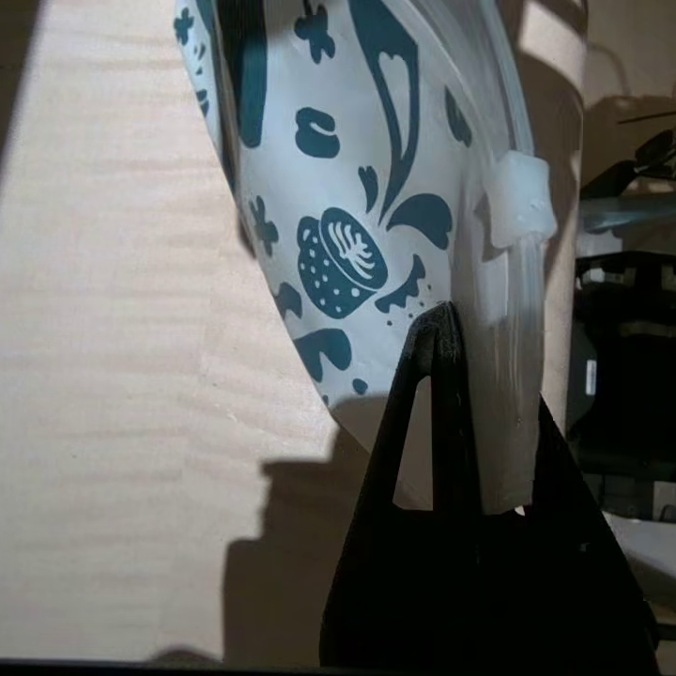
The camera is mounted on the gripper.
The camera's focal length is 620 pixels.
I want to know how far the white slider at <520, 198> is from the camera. Roughly 0.081 meters from the viewpoint.
